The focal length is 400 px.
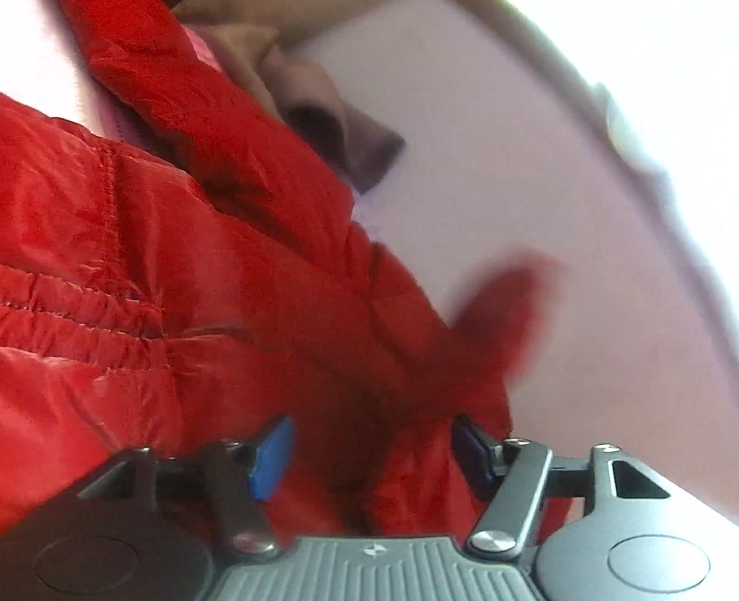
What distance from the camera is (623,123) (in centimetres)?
43.7

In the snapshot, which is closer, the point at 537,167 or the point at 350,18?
the point at 537,167

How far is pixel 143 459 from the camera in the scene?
0.078 meters

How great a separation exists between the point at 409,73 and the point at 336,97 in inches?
6.99

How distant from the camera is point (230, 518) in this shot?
62mm

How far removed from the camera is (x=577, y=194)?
45.6cm

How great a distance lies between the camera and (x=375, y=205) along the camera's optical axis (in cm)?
57.3

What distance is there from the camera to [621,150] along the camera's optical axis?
43.7cm

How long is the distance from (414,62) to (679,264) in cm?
49.8

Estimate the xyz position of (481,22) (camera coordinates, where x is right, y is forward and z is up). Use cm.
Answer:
(18.4, 54.8, 46.7)

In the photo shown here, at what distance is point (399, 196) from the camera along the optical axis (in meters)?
0.561

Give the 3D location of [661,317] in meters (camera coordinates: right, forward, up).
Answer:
(0.342, 0.390, -0.015)

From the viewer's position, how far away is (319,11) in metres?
0.608

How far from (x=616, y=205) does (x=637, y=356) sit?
186 mm

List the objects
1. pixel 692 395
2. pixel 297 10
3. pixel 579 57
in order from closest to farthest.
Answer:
pixel 692 395 < pixel 579 57 < pixel 297 10

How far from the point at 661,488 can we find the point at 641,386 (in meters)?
0.416

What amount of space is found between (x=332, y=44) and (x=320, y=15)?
0.068 meters

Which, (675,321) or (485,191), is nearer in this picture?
(675,321)

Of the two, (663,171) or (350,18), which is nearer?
(663,171)

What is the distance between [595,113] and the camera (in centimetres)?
45.4

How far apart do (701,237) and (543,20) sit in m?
0.419

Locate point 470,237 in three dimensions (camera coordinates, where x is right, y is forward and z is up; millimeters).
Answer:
(128, 508, 81)

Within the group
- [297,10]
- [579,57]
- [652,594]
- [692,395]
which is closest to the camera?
[652,594]
